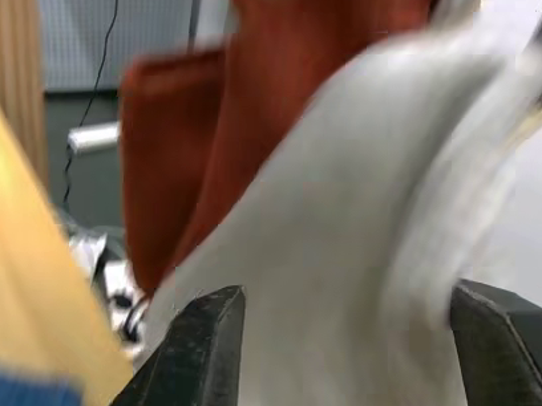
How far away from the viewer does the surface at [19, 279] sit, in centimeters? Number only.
26.6
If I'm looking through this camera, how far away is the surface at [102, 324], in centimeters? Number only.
25.6
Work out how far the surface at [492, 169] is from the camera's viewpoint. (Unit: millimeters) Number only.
87
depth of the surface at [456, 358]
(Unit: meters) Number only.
0.090
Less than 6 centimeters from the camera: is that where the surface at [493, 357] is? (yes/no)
No
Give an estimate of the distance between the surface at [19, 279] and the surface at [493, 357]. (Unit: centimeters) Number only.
25.0
